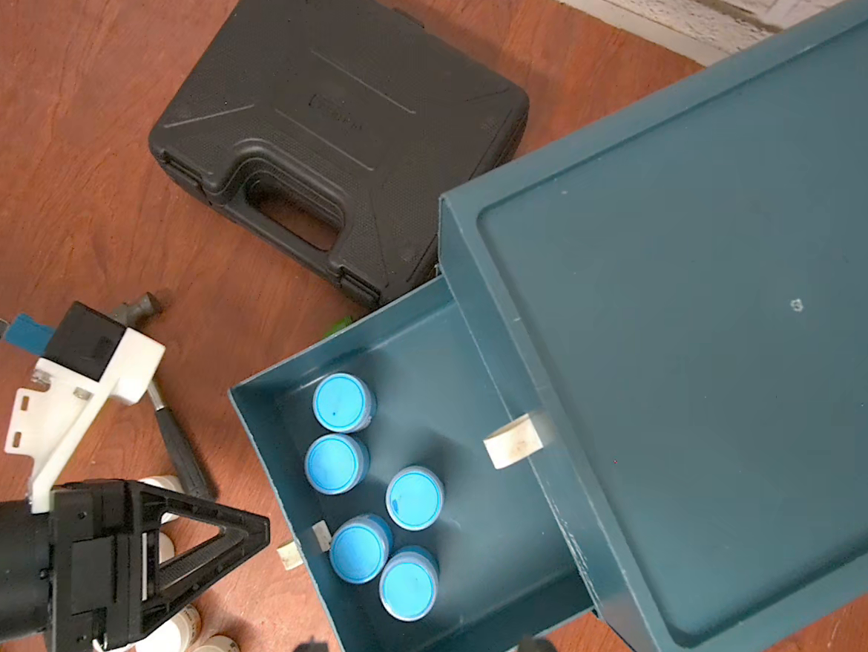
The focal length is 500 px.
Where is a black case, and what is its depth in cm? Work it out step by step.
Pixel: (329, 107)
Edges: (268, 240), (411, 19)
Apparent span = √((411 - 268)² + (240 - 19)²) = 263 px
Actual span ≈ 19.0 cm
Distance = focal length × actual span / apparent span = 500 × 19.0 / 263 = 36.1 cm
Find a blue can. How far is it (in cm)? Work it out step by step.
Pixel: (409, 574)
Edges: (379, 584), (438, 584)
Apparent span = 438 - 379 = 59 px
Actual span ≈ 3.4 cm
Distance = focal length × actual span / apparent span = 500 × 3.4 / 59 = 28.8 cm
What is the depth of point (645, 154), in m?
0.19
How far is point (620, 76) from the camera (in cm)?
44.1
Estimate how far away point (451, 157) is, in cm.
36.1
